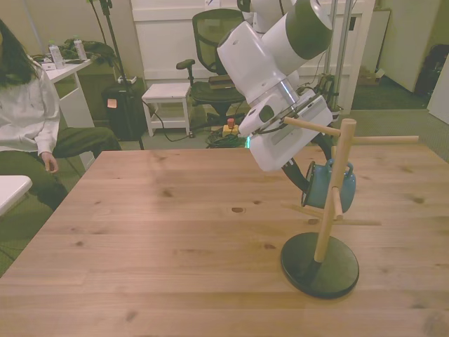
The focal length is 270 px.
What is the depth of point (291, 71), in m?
0.559
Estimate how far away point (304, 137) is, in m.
0.529
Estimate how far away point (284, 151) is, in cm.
50.4
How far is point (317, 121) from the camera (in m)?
0.549
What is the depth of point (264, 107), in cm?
48.3
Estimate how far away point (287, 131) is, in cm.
51.5
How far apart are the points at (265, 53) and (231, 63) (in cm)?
6.2
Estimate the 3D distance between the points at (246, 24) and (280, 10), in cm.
21.8
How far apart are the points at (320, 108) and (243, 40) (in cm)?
20.7
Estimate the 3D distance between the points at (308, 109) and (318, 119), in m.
0.029
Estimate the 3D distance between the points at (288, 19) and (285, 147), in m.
0.230
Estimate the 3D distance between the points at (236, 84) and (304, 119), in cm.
15.0
